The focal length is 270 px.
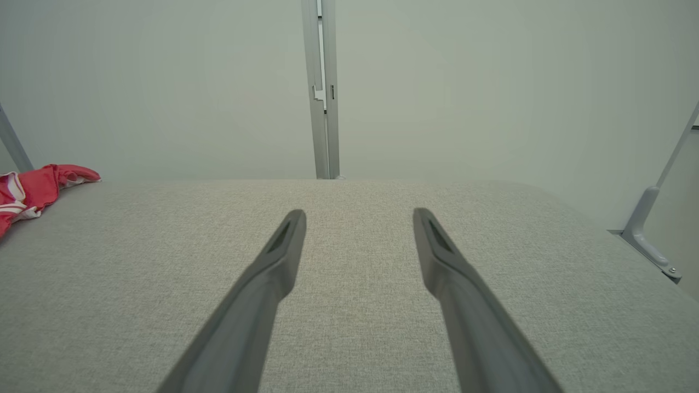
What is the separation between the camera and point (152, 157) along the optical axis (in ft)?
2.48

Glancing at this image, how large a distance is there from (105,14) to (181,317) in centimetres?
74.6

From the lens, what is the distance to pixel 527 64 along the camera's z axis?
2.045ft

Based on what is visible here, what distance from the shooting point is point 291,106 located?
686mm

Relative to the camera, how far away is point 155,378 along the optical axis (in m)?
0.20

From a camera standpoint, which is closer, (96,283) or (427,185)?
(96,283)

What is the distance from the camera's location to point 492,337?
6.1 centimetres

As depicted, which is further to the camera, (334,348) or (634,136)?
(634,136)

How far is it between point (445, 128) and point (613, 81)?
16.46 inches

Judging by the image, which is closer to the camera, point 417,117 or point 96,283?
point 96,283

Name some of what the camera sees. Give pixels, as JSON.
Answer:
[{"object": "red scrap", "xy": [32, 188]}]

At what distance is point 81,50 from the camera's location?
0.62 metres

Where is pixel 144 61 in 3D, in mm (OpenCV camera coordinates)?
(-497, -328, 631)

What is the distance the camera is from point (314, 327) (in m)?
0.23

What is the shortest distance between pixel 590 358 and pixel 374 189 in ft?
1.04

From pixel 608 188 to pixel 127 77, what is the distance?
53.91 inches

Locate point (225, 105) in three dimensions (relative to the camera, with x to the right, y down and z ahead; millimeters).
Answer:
(-318, -234, 685)

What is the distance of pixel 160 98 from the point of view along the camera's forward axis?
67.6 centimetres
